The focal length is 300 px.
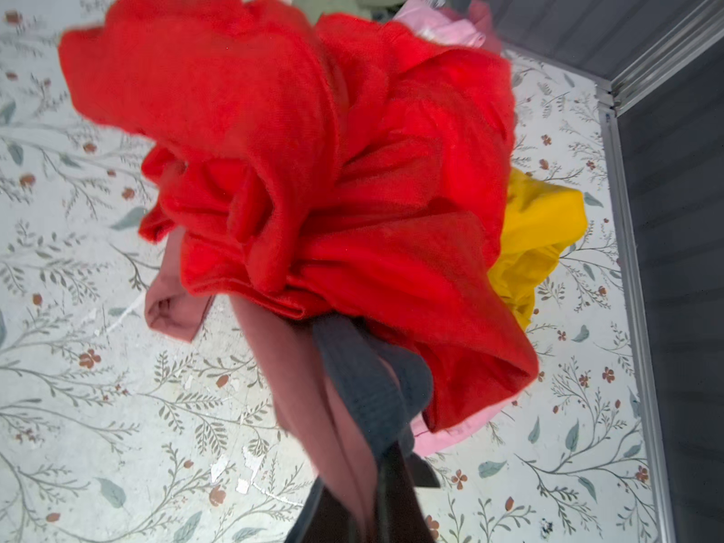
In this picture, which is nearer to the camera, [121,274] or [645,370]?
[121,274]

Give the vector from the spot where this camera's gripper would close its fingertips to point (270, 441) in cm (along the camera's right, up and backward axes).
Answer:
(-7.8, -8.5, -16.6)

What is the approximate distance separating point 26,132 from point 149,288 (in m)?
0.19

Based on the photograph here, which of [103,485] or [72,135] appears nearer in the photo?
[103,485]

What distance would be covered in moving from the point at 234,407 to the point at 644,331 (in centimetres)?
53.7

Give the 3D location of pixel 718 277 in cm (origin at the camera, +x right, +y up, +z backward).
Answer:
(43.2, -0.7, -36.0)

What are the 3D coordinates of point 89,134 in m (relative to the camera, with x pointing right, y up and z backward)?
(-0.257, 0.122, -0.291)

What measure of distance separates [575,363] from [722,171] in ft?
0.99

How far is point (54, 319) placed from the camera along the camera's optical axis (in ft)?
0.82

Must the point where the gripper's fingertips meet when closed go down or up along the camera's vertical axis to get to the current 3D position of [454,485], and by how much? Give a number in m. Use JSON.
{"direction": "down", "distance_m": 0.136}

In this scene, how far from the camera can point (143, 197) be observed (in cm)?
28.7

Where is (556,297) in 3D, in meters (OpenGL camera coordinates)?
(0.230, -0.028, -0.356)

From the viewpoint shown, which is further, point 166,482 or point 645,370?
point 645,370

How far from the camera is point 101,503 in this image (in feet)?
0.76

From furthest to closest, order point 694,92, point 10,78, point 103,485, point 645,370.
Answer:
1. point 694,92
2. point 645,370
3. point 10,78
4. point 103,485

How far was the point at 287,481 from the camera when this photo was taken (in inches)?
10.14

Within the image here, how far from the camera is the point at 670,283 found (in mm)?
409

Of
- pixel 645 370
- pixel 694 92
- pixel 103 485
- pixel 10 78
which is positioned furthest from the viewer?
pixel 694 92

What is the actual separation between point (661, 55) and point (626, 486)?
0.56 m

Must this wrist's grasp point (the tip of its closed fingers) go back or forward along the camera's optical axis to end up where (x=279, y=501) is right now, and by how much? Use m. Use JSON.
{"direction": "forward", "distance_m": 0.158}

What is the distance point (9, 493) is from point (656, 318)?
27.39 inches

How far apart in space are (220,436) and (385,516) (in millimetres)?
242

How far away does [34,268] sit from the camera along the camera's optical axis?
256 mm

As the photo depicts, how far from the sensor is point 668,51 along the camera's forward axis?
17.26 inches

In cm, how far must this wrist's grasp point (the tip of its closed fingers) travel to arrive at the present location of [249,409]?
20.4

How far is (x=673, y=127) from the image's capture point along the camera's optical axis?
0.43 metres

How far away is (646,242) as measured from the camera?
0.45 meters
